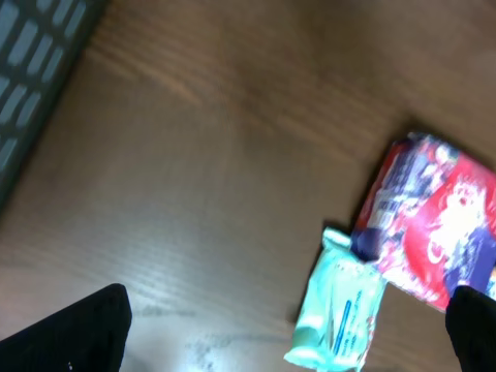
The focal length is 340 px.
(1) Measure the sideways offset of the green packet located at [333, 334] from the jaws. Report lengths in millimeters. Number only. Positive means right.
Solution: +41
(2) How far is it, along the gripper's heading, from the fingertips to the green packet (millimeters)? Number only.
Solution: 136
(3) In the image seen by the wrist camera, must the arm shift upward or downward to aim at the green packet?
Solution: down
